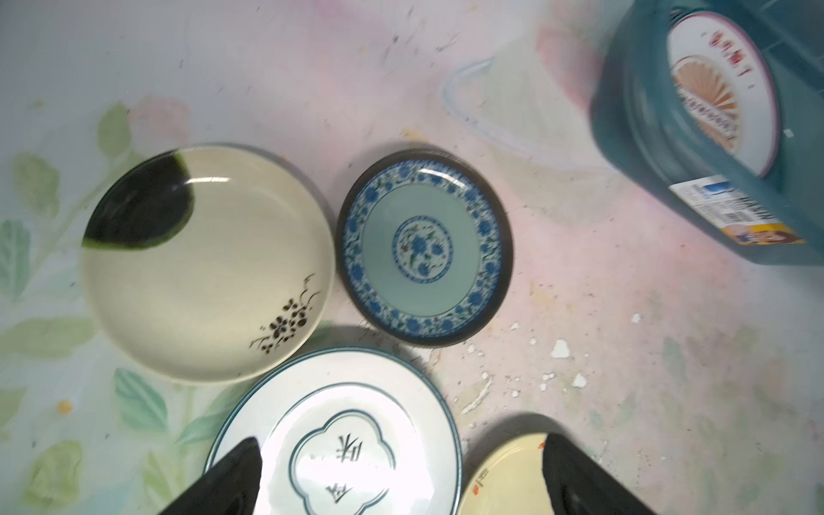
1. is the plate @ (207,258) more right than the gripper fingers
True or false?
False
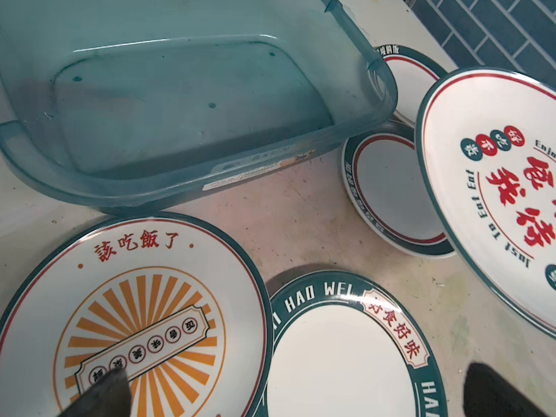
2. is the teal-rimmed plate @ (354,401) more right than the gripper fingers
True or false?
True
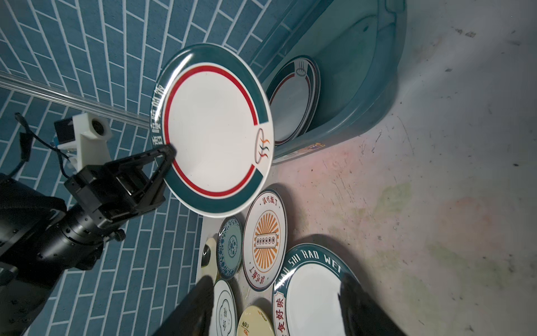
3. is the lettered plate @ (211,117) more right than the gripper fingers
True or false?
False
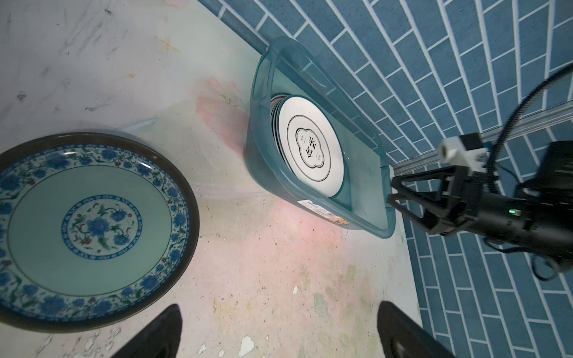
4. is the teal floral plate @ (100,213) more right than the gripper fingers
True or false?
False
